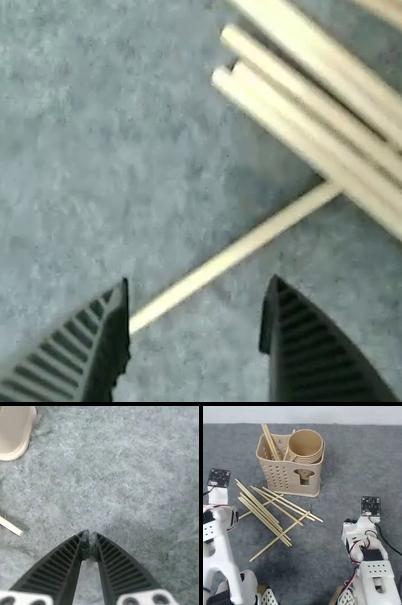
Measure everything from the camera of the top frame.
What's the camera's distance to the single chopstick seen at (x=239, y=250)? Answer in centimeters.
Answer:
Its depth is about 18.1 centimeters.
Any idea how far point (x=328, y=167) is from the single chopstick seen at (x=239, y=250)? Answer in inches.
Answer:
Somewhere around 1.6 inches.
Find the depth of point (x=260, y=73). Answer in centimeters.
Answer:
Point (x=260, y=73) sits about 18.1 centimeters away.
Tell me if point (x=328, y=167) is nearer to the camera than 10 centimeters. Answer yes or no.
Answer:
no
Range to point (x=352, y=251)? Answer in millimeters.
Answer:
About 176 millimeters from the camera.
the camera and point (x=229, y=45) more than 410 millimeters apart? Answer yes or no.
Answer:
no
